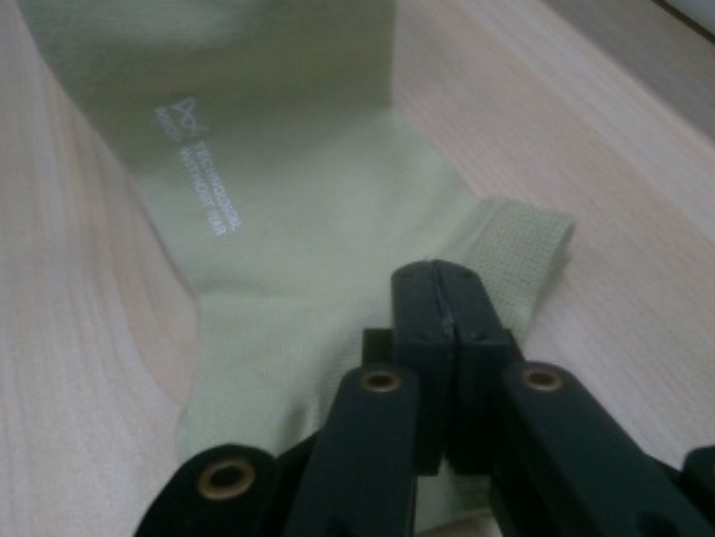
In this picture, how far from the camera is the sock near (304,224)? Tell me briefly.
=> The depth is 0.136 metres.
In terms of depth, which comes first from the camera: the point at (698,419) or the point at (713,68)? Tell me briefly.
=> It's the point at (698,419).
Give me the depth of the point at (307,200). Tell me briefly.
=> Roughly 0.139 metres.
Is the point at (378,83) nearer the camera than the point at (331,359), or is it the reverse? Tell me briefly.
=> The point at (331,359) sits closer.
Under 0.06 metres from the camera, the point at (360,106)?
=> no
